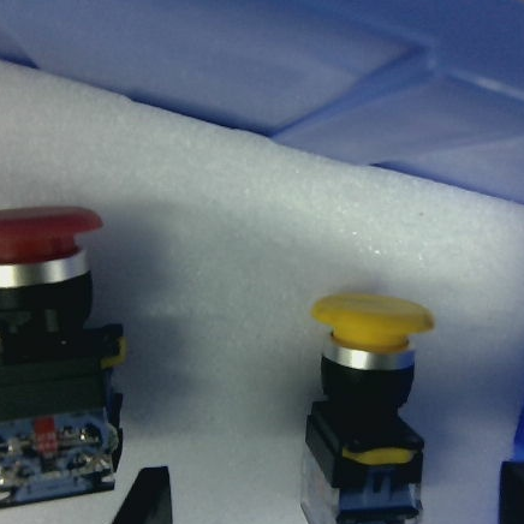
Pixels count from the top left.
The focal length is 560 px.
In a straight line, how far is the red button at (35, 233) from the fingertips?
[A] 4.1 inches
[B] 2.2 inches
A
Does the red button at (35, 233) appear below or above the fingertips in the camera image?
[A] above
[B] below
A
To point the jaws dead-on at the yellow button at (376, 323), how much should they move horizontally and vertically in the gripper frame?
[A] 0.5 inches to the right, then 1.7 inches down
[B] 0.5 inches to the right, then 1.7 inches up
B
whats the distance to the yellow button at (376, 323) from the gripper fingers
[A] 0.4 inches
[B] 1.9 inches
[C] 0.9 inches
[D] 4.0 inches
B
